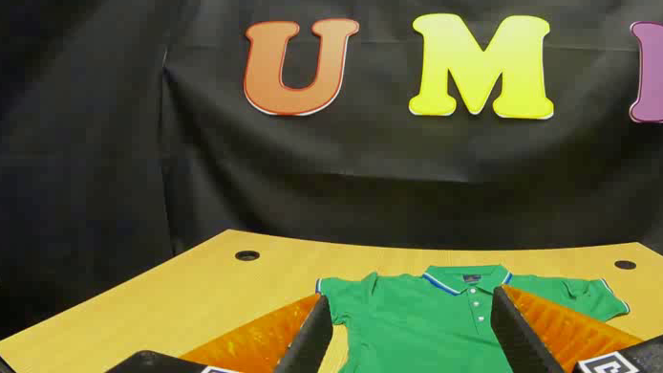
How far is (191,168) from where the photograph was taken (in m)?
0.79

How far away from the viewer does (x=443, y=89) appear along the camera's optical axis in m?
0.57

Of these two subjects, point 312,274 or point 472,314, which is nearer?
point 472,314

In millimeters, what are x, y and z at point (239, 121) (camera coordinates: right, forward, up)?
(-235, 720, 170)

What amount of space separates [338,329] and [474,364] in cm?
17.5

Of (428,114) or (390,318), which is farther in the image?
(428,114)

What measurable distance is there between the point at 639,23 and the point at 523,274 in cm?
71.6

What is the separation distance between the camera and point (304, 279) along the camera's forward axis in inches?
19.49

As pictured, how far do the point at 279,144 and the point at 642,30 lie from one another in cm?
93.6

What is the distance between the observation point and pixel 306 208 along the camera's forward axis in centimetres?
71.1

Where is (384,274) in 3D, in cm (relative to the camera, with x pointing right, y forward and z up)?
(8.3, 50.3, -17.2)

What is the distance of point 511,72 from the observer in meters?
0.51

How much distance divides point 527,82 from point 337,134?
432 millimetres

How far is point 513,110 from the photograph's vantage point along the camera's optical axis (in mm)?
520

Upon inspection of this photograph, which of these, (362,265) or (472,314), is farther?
(362,265)

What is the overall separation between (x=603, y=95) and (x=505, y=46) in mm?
256

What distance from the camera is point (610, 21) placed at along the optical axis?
0.37 meters

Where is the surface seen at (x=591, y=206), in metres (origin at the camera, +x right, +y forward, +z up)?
(0.574, 0.505, -0.070)

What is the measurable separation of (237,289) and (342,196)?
0.33 metres

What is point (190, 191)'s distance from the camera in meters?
0.80

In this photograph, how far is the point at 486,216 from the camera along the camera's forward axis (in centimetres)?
58.3
